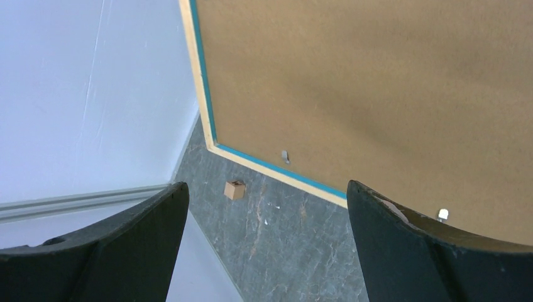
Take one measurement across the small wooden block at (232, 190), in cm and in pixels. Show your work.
Actual size ≈ 4.2 cm
Endpoints: (224, 190), (244, 190)
Size in the image = 244 − 224 = 20 px
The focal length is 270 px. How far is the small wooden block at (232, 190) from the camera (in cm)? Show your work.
Distance = focal length × actual size ÷ size in the image = 270 × 4.2 ÷ 20 = 56.7 cm
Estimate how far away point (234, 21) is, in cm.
26.6
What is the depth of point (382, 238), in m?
0.100
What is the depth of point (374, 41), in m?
0.214
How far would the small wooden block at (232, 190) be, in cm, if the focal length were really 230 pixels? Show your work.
Distance = focal length × actual size ÷ size in the image = 230 × 4.2 ÷ 20 = 48.3 cm
